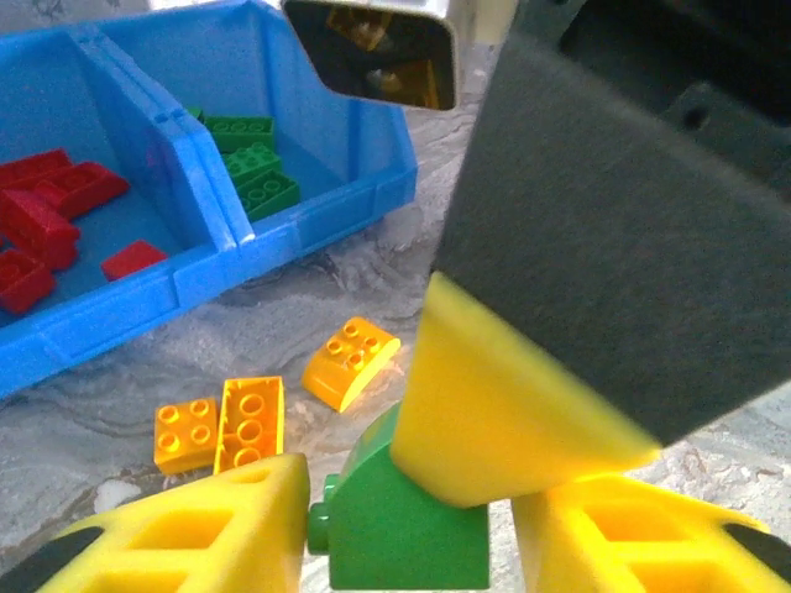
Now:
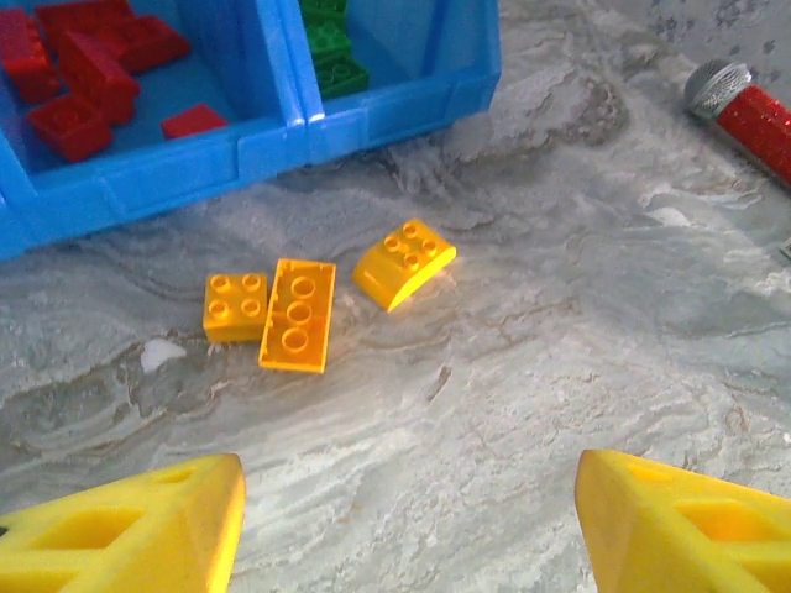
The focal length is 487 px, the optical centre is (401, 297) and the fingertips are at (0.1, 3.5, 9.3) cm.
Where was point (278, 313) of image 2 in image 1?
[229, 435]
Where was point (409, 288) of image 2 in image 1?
[358, 386]
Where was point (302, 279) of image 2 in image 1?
[249, 397]
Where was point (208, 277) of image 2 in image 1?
[156, 410]
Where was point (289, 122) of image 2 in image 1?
[221, 248]
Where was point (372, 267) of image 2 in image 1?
[319, 371]
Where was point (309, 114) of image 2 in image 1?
[239, 237]
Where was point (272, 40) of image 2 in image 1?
[194, 180]
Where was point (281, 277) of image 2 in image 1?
[229, 398]
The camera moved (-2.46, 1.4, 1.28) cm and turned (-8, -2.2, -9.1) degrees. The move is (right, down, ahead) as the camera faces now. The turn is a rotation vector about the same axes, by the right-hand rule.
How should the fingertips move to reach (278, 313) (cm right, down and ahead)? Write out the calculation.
Same point in image 1: (229, 435)
Lens distortion: small
With the camera's turn undone = (229, 435) rotated by (8, 2.2, 9.1) degrees = (240, 337)
Parallax in x = 240 − 278 = -38 px
Pixels from centre = 240 − 401 = -161 px
Depth = (focal length × move right − pixels from centre × move ahead) ÷ parallax = (487 × (-2.46) − (-161) × 1.28) ÷ (-38) = (-1198.02 − (-206.08)) ÷ (-38) = -991.94 ÷ (-38) = 26.1 cm
Right of the camera = (x − centre x) × depth ÷ focal length = (278 − 401) × 26.1 ÷ 487 = -6.6 cm
Down from the camera = (y − centre y) × depth ÷ focal length = (313 − 297) × 26.1 ÷ 487 = 0.9 cm
Offset = (right, down, depth) − fingertips = (-6.6, 0.9, 26.1) − (0.1, 3.5, 9.3) = (-6.7, -2.6, 16.8) cm
If I closed now, would that point be between the fingertips? no
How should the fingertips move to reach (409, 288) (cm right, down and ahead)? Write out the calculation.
Same point in image 1: (358, 386)
Lens distortion: small
With the camera's turn undone = (358, 386) rotated by (8, 2.2, 9.1) degrees = (369, 311)
Parallax in x = 369 − 409 = -40 px
Pixels from centre = 369 − 401 = -32 px
Depth = (focal length × move right − pixels from centre × move ahead) ÷ parallax = (487 × (-2.46) − (-32) × 1.28) ÷ (-40) = (-1198.02 − (-40.96)) ÷ (-40) = -1157.06 ÷ (-40) = 28.9 cm
Right of the camera = (x − centre x) × depth ÷ focal length = (409 − 401) × 28.9 ÷ 487 = 0.5 cm
Down from the camera = (y − centre y) × depth ÷ focal length = (288 − 297) × 28.9 ÷ 487 = -0.5 cm
Offset = (right, down, depth) − fingertips = (0.5, -0.5, 28.9) − (0.1, 3.5, 9.3) = (0.4, -4.0, 19.6) cm
If I closed now, would that point be between the fingertips? no
